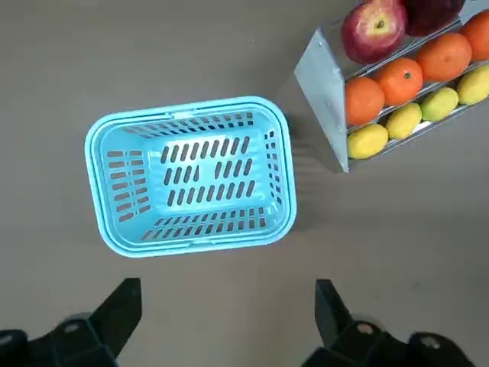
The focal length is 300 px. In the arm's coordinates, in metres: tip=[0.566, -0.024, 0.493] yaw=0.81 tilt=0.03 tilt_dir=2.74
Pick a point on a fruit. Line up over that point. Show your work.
Fruit: pixel (374, 27)
Spot straight below the gripper: (248, 189)
Error right in the picture ≈ 0.162 m
Error up in the picture ≈ 0.226 m
Picture right, in the arm's axes = (cos(yaw), sin(yaw)) = (cos(0.81), sin(0.81)) = (0.689, 0.724)
Picture up, in the arm's axes = (-sin(yaw), cos(yaw)) = (-0.724, 0.689)
Move = error right · picture right + error up · picture up = 0.162 · (0.689, 0.724) + 0.226 · (-0.724, 0.689) = (-0.052, 0.273) m
New position = tip + move = (0.566, -0.024) + (-0.052, 0.273) = (0.514, 0.249) m
Distance to move = √((-0.052)² + 0.273²) = 0.278 m
Already lined up (within 0.02 m)? 0.278 ≥ 0.02, so no
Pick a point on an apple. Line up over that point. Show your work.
Apple: pixel (429, 15)
Spot straight below the gripper: (248, 189)
Error right in the picture ≈ 0.232 m
Error up in the picture ≈ 0.243 m
Picture right, in the arm's axes = (cos(yaw), sin(yaw)) = (cos(0.81), sin(0.81)) = (0.689, 0.724)
Picture up, in the arm's axes = (-sin(yaw), cos(yaw)) = (-0.724, 0.689)
Move = error right · picture right + error up · picture up = 0.232 · (0.689, 0.724) + 0.243 · (-0.724, 0.689) = (-0.016, 0.335) m
New position = tip + move = (0.566, -0.024) + (-0.016, 0.335) = (0.550, 0.311) m
Distance to move = √((-0.016)² + 0.335²) = 0.335 m
Already lined up (within 0.02 m)? 0.335 ≥ 0.02, so no
